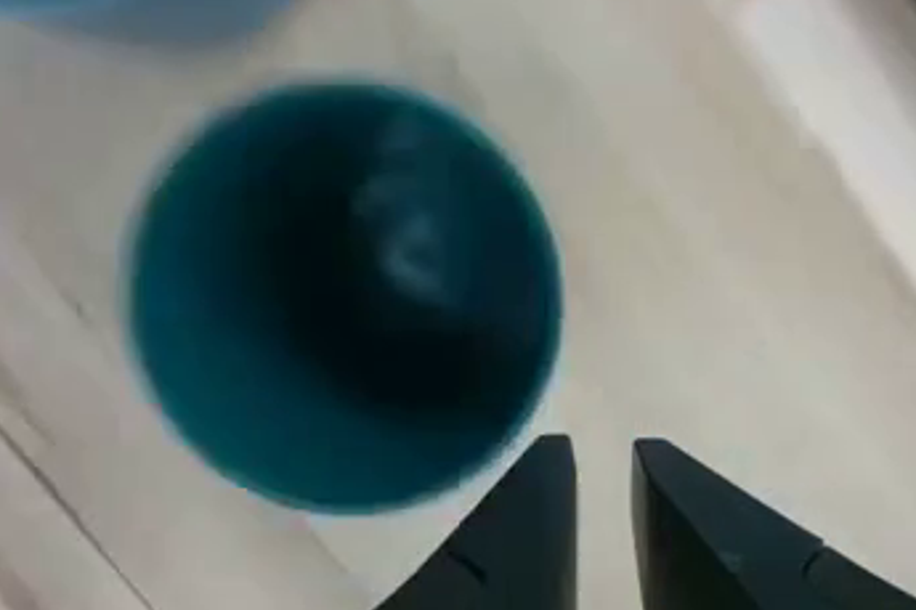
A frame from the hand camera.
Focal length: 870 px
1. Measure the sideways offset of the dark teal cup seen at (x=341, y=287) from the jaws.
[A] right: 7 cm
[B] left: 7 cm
[B] left: 7 cm
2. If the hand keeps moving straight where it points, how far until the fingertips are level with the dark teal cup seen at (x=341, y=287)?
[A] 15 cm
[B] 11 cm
[A] 15 cm
